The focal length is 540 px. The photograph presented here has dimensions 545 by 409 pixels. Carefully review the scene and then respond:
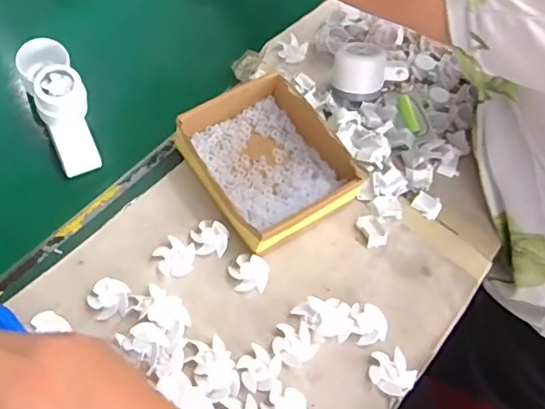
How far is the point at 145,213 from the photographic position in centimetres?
55.4

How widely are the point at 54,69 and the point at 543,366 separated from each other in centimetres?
64.0

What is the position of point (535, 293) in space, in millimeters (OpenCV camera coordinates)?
(266, 90, 604)

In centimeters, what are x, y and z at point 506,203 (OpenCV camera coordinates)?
(24.6, -0.3, 61.7)

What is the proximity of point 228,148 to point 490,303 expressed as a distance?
35.4 centimetres

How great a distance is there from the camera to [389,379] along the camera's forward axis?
0.522 meters

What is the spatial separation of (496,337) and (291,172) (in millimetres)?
314

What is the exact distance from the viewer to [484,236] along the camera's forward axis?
24.99 inches

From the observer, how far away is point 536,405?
0.742m

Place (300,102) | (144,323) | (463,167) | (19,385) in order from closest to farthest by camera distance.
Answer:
(19,385) < (144,323) < (300,102) < (463,167)

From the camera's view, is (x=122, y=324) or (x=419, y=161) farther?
(x=419, y=161)

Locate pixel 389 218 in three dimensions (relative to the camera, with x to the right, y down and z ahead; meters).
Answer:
(0.124, 0.014, 0.614)

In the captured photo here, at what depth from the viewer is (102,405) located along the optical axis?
0.728 ft

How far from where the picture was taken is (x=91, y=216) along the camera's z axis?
1.799 feet

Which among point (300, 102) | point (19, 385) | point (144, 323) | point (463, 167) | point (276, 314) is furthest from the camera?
point (463, 167)

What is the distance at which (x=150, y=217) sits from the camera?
21.80 inches

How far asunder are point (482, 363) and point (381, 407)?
239mm

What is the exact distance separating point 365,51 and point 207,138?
0.219 m

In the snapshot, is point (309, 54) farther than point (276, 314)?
Yes

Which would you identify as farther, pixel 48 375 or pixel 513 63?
pixel 513 63

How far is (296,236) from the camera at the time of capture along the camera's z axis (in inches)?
22.75

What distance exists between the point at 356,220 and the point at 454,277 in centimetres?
11.5

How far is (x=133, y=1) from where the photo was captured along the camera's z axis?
0.811 m
